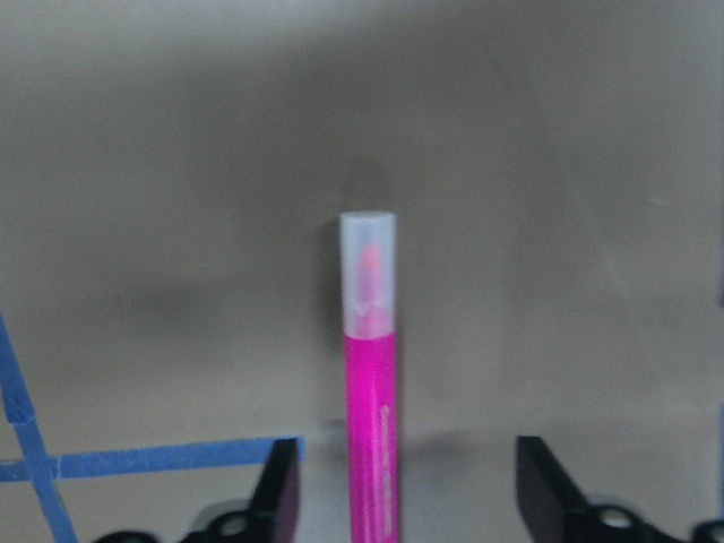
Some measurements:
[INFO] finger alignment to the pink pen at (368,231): Left by 12 mm, then up by 70 mm.
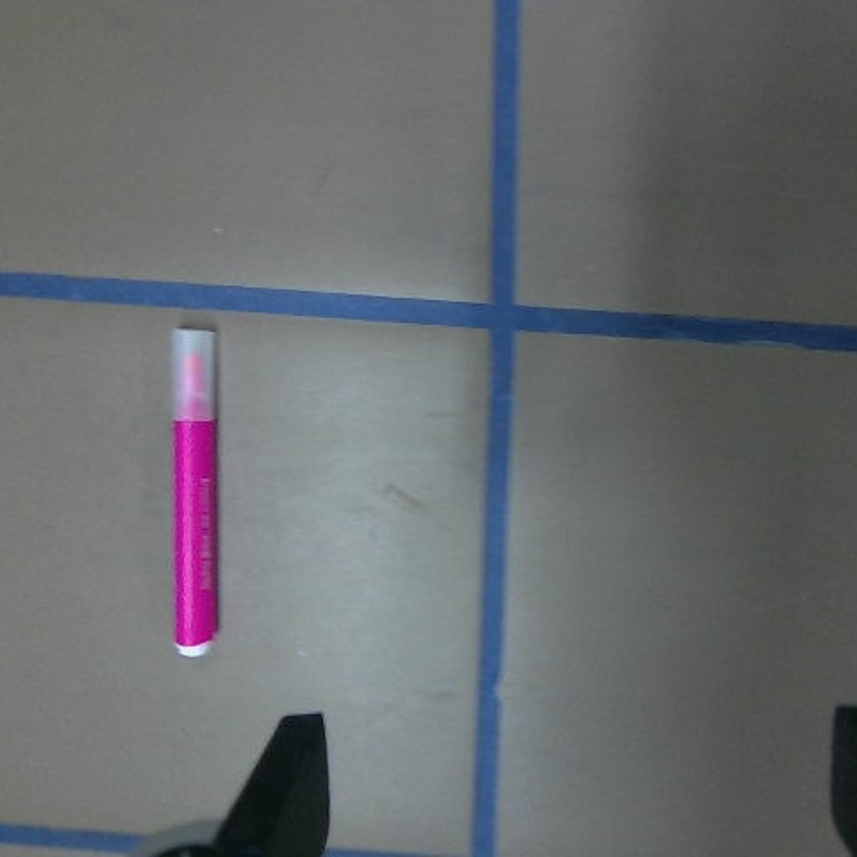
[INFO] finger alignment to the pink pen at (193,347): Left by 140 mm, then up by 71 mm.
